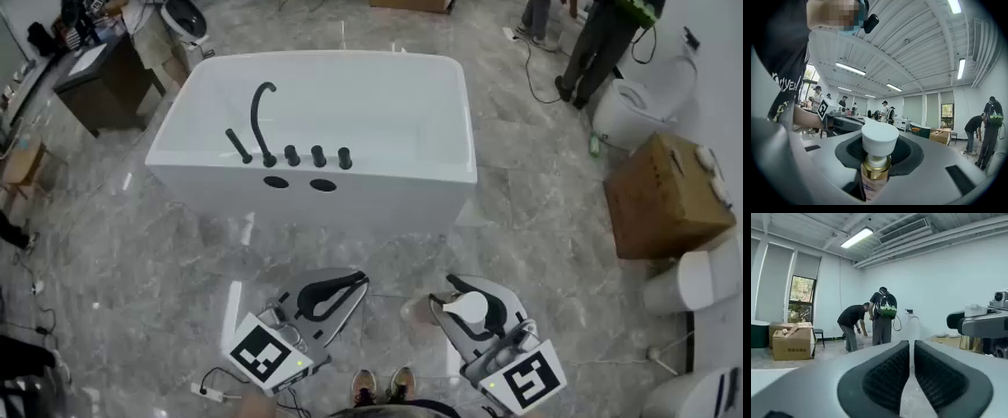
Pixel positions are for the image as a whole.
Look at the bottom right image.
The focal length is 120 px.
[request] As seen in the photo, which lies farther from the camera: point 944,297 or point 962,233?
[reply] point 944,297
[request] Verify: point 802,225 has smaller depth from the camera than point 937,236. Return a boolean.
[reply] false
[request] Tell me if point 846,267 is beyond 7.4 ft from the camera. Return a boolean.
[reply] true
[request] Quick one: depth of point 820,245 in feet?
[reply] approx. 11.4 ft
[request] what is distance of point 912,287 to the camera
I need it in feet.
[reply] approx. 10.4 ft
